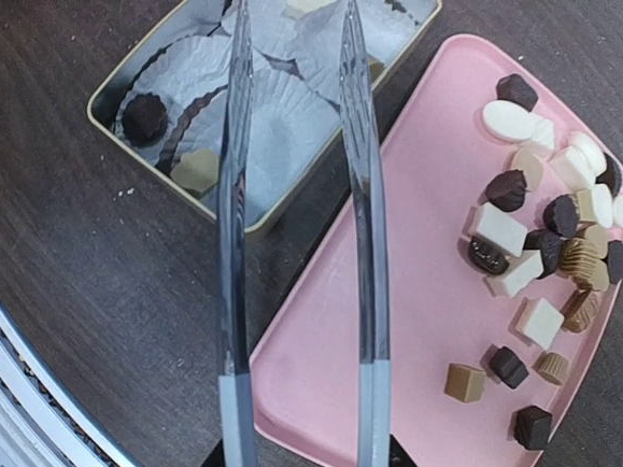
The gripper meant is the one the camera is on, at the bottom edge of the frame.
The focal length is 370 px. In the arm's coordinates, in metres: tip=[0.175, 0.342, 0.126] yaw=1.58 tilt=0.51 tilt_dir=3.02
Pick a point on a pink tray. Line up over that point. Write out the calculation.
Pink tray: at (441, 158)
Spot straight below the gripper: (293, 369)
Error right in the image: about 0.096 m
Error up in the image: about 0.126 m
Image right, in the arm's axes = (cos(yaw), sin(yaw)) = (cos(1.58), sin(1.58)) = (-0.009, 1.000)
Image up, in the arm's axes = (-sin(yaw), cos(yaw)) = (-1.000, -0.009)
Move = error right * image right + error up * image up = 0.096 * (-0.009, 1.000) + 0.126 * (-1.000, -0.009) = (-0.127, 0.095) m
Goal = tip + move = (0.175, 0.342) + (-0.127, 0.095) = (0.048, 0.437) m
Distance to move = sqrt((-0.127)^2 + 0.095^2) = 0.159 m
Lined up to begin with (within 0.02 m)? 0.159 >= 0.02, so no
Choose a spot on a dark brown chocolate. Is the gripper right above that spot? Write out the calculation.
Dark brown chocolate: at (506, 190)
Spot straight below the gripper: (293, 369)
Error right in the image: about 0.133 m
Error up in the image: about 0.103 m
Image right, in the arm's axes = (cos(yaw), sin(yaw)) = (cos(1.58), sin(1.58)) = (-0.009, 1.000)
Image up, in the arm's axes = (-sin(yaw), cos(yaw)) = (-1.000, -0.009)
Move = error right * image right + error up * image up = 0.133 * (-0.009, 1.000) + 0.103 * (-1.000, -0.009) = (-0.104, 0.132) m
Goal = tip + move = (0.175, 0.342) + (-0.104, 0.132) = (0.071, 0.474) m
Distance to move = sqrt((-0.104)^2 + 0.132^2) = 0.168 m
Lined up (within 0.02 m)? 0.168 >= 0.02, so no
